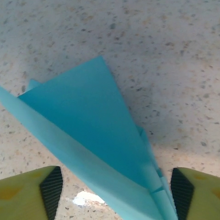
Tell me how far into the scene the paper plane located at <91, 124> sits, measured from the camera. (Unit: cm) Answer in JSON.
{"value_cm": 12.7}
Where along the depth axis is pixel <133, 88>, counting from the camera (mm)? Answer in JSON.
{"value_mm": 133}
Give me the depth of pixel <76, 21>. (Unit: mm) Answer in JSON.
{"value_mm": 136}
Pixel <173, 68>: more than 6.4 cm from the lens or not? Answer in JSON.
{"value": true}
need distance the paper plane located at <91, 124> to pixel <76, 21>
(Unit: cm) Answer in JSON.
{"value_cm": 8.0}
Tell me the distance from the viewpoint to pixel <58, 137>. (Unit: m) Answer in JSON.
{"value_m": 0.128}
